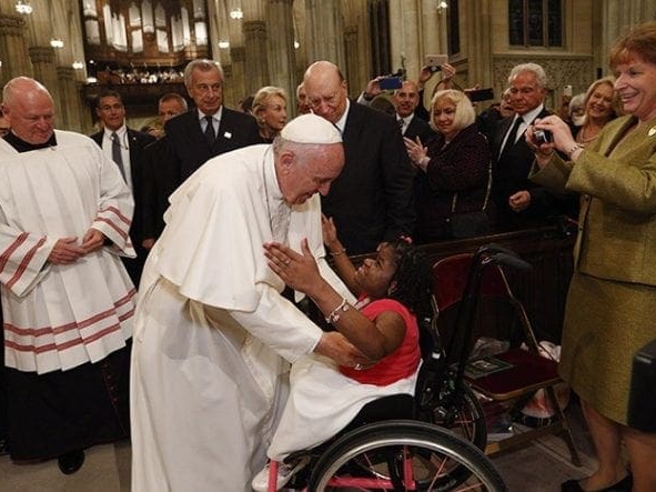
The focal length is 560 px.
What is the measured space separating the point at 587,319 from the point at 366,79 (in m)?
19.3

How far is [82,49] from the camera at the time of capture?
92.9ft

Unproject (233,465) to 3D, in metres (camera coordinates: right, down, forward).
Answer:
(-0.35, 0.83, 2.10)

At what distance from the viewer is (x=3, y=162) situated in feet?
9.06

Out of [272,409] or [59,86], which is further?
[59,86]

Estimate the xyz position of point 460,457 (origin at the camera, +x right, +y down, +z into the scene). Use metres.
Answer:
(0.40, 0.64, 1.70)

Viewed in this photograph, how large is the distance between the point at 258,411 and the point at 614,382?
52.9 inches

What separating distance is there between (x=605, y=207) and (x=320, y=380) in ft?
4.01

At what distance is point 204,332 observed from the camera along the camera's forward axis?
2.03 meters

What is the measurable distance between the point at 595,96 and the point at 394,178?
4.28ft

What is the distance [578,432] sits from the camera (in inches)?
116

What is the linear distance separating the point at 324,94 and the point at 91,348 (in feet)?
5.96

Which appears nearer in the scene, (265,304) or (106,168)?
(265,304)

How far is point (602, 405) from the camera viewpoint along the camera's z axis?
2124mm

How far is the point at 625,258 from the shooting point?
1979 millimetres

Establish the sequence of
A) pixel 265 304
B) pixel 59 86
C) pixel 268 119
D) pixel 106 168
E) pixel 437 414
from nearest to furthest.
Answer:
pixel 265 304, pixel 437 414, pixel 106 168, pixel 268 119, pixel 59 86

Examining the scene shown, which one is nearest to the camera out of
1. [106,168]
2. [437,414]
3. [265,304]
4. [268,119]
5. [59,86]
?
[265,304]

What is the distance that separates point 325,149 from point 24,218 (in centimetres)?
181

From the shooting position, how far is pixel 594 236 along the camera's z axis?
2.12m

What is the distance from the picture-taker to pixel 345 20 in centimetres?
2032

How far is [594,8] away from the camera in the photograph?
15.2m

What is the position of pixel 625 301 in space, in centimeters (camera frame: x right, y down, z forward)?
(107, 20, 202)

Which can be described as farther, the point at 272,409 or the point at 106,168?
the point at 106,168
